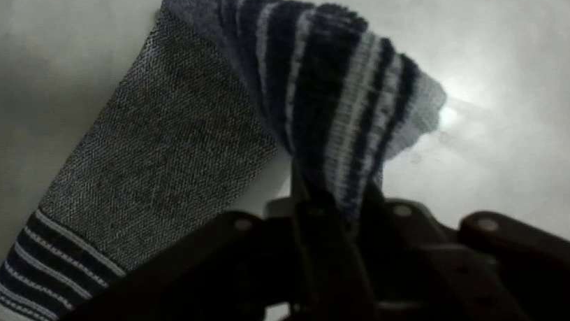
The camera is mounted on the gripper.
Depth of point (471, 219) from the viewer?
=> about 12.9 cm
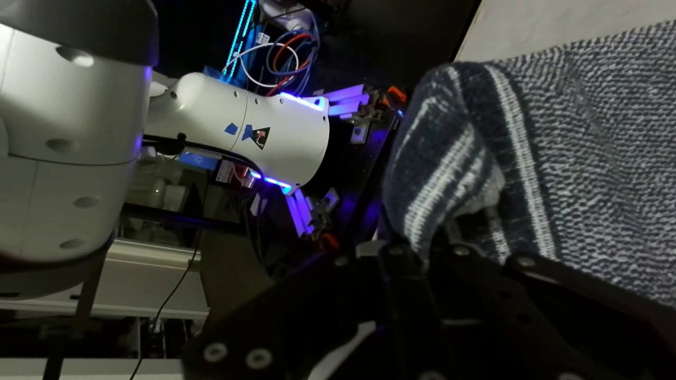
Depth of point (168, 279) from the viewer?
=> about 493.9 cm
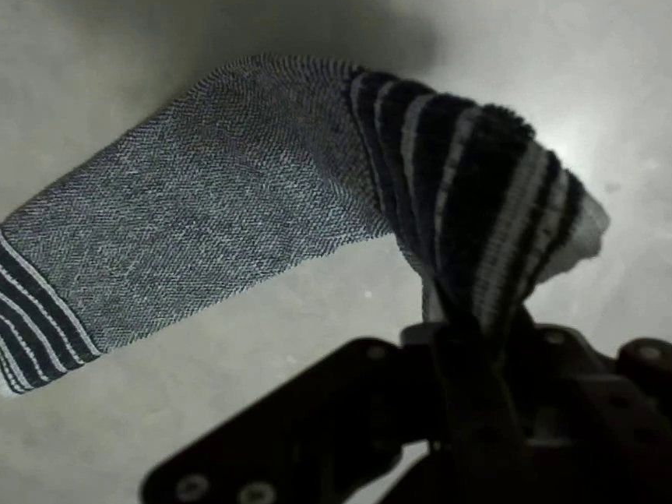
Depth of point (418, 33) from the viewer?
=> about 39.3 cm
